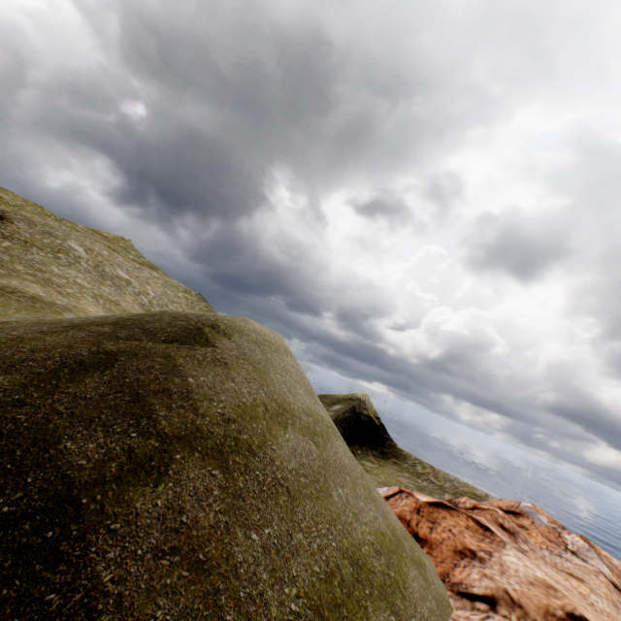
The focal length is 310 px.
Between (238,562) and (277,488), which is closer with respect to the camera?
(238,562)

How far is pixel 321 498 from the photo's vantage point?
6.73m

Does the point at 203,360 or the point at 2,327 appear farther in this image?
the point at 2,327

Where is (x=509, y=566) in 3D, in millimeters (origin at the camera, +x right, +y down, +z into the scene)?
(6803, 8723, 10594)

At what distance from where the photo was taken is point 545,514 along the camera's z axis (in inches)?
745

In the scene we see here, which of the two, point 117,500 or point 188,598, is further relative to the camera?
point 117,500

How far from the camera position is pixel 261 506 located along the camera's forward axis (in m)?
5.57

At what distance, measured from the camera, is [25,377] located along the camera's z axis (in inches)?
249

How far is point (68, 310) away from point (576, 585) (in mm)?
27264

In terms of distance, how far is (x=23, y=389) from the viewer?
6.00 metres

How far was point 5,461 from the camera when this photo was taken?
464 centimetres

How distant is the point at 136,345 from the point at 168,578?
5272 millimetres

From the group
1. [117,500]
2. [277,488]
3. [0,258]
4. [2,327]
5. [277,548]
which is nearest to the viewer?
[117,500]

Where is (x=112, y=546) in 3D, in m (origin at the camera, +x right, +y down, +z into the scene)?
(-2.61, 3.11, 4.08)

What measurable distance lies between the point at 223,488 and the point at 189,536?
2.94 ft

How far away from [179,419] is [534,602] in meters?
11.4

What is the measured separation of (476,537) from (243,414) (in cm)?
1157

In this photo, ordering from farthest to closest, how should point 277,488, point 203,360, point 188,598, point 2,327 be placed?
1. point 2,327
2. point 203,360
3. point 277,488
4. point 188,598

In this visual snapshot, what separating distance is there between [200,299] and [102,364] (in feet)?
136

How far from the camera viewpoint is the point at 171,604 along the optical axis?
3889 mm

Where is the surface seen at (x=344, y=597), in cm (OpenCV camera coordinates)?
(60, 503, 545)

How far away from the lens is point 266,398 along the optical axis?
7.95 m

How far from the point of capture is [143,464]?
16.7 ft
